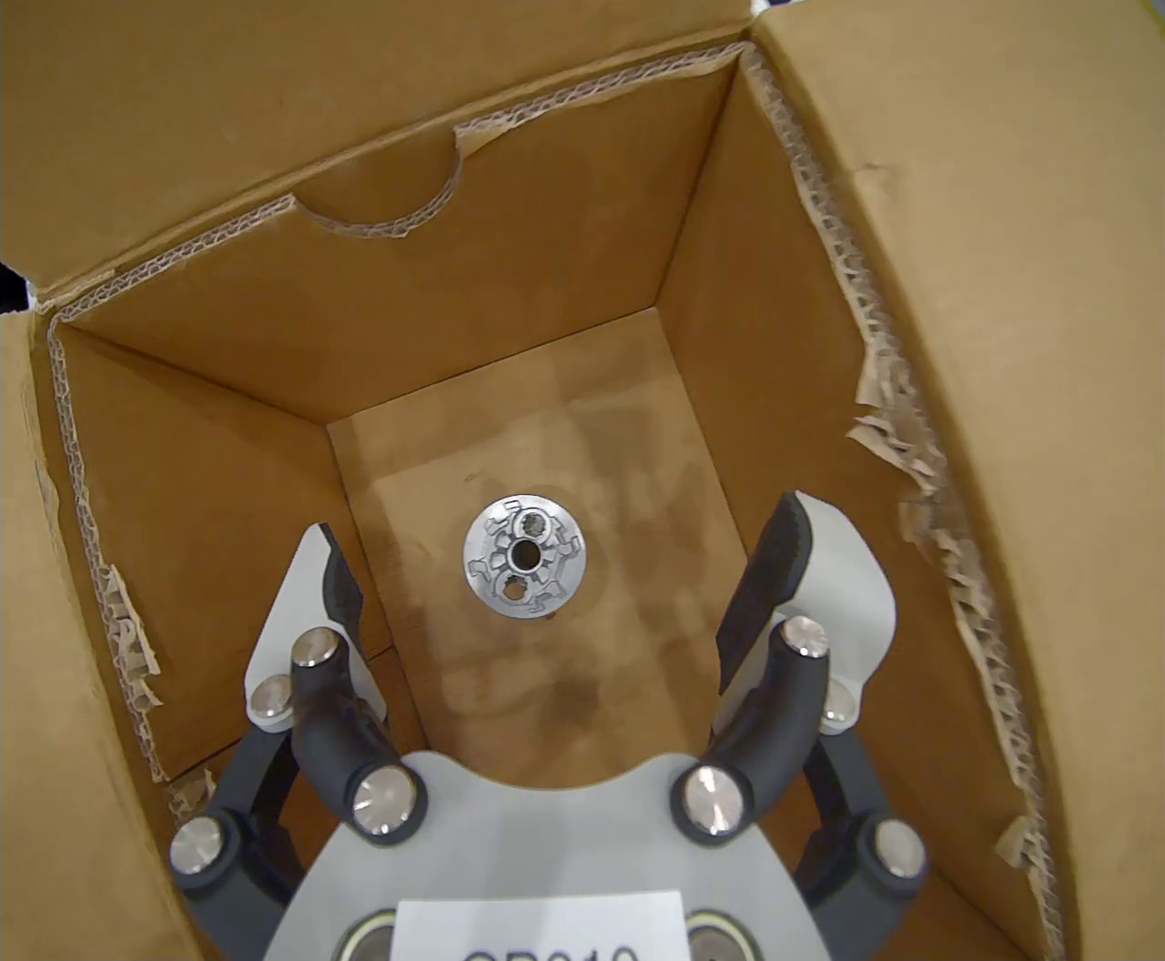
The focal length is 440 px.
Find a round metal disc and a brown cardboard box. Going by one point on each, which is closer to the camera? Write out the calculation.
Round metal disc: pixel (523, 555), depth ≈ 21.0 cm
Brown cardboard box: pixel (608, 291), depth ≈ 23.2 cm
Compare the depths: 21.0 < 23.2
Answer: round metal disc
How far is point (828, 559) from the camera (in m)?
0.085
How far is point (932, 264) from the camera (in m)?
0.106
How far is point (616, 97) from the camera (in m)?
0.123
